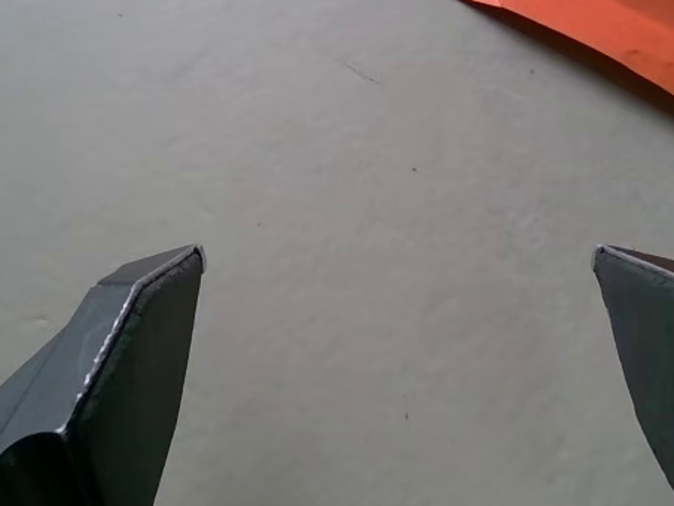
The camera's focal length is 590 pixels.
Relative to the spot at (167, 418), the spot at (39, 207) is further back by forty-four millimetres.
Relative to the spot at (267, 319), the spot at (412, 124) is further back by twenty-six millimetres.
Relative to the spot at (284, 167), the spot at (607, 34) is further back by twenty-five millimetres.
The straight-line distance between the spot at (581, 64) and the spot at (607, 34) is nineteen millimetres.
Going straight from the spot at (267, 319) to the spot at (167, 418) covers thirty-seven millimetres.
The spot at (581, 64) lies at roughly one hundred fifty-eight millimetres from the camera.
As the crow flies, the spot at (412, 124) to the spot at (284, 167) is thirty-five millimetres.
